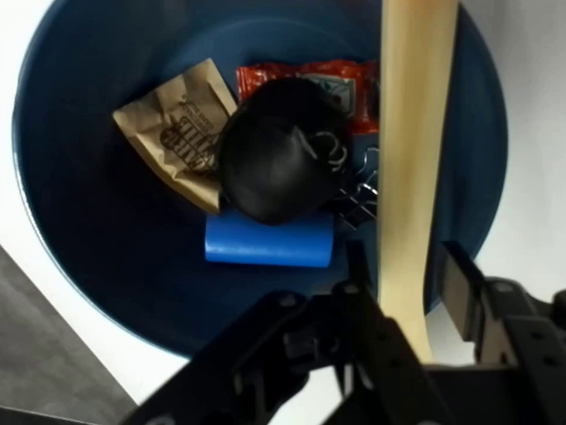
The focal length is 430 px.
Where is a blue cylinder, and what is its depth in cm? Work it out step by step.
Location: (268, 241)
Edge pixels: (204, 238), (333, 240)
Apparent span = sqrt((333 - 204)**2 + (240 - 238)**2) = 129 px
Actual span ~ 5.9 cm
Depth = focal length * actual span / apparent span = 430 * 5.9 / 129 = 19.7 cm
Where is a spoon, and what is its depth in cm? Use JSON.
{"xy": [411, 153], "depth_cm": 14.4}
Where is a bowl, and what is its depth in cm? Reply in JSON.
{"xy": [95, 235], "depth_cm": 17.2}
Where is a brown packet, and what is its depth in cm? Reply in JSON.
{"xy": [174, 133], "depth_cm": 18.7}
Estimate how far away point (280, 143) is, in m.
0.17
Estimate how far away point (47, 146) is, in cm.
14.9
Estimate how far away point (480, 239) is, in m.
0.16
